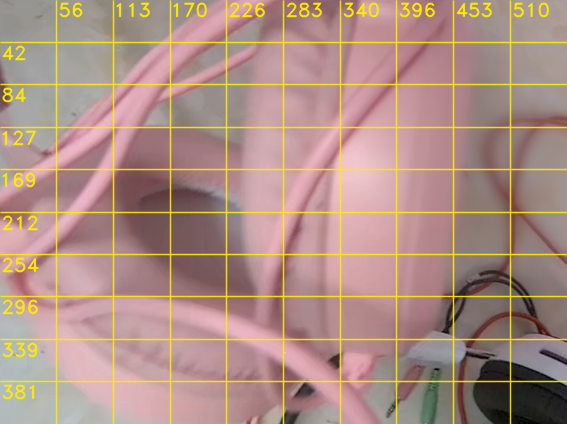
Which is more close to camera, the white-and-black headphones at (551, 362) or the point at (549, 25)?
the white-and-black headphones at (551, 362)
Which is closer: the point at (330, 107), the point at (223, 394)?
the point at (330, 107)
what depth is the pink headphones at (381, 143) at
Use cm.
10.8 cm
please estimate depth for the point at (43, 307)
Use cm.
16.7 cm
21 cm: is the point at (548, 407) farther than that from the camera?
yes
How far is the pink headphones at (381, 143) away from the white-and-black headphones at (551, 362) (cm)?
24.2 cm
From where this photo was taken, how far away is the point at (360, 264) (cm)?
11.4 cm
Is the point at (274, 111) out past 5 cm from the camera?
yes
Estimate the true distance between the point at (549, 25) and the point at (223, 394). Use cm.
44.7 cm
